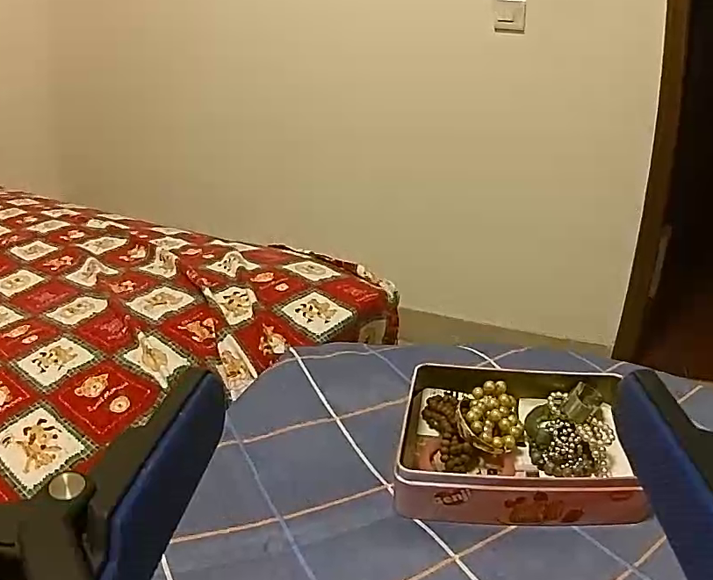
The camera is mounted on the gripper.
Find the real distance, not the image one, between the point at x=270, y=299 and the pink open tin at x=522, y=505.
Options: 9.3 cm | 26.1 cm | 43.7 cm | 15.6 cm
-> 43.7 cm
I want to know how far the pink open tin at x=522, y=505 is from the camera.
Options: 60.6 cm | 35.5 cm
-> 35.5 cm
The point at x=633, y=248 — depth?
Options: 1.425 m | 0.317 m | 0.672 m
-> 1.425 m
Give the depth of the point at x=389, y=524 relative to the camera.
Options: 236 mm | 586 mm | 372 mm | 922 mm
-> 372 mm
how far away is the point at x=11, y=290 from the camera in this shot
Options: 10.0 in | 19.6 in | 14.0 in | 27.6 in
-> 27.6 in
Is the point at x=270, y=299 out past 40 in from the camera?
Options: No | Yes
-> No
